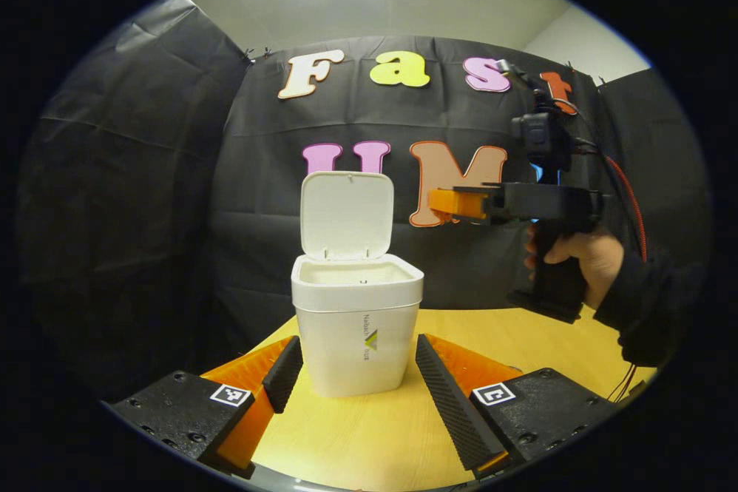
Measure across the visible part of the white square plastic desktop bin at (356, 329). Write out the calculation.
True span ≈ 18.8 cm
Edges: (291, 284), (422, 284)
Span in pixels = 422 − 291 = 131 px
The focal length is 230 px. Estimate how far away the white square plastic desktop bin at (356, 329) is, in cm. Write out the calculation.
Depth = focal length × true span ÷ span in pixels = 230 × 18.8 ÷ 131 = 33.0 cm
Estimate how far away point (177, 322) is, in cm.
61.0
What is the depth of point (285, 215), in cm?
81.0
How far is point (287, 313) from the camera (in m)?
0.87
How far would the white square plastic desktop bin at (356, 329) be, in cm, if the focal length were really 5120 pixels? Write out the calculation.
Depth = focal length × true span ÷ span in pixels = 5120 × 18.8 ÷ 131 = 734.8 cm
